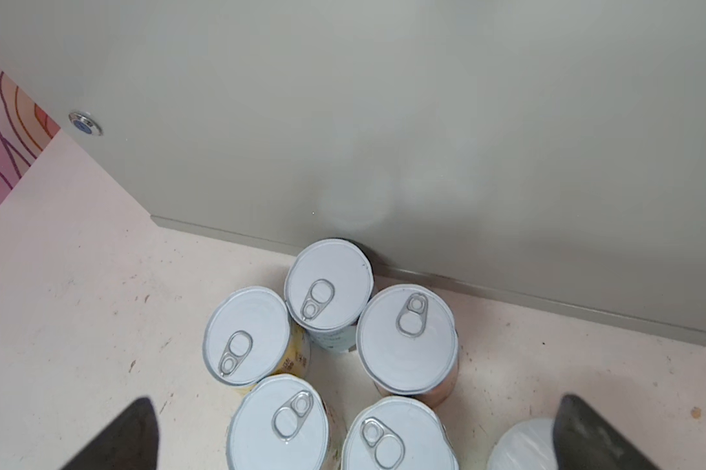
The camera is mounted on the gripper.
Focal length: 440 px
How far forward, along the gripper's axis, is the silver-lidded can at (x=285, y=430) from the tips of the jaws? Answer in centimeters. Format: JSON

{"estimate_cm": 13.5}

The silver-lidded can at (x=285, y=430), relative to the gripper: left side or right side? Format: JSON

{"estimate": "left"}

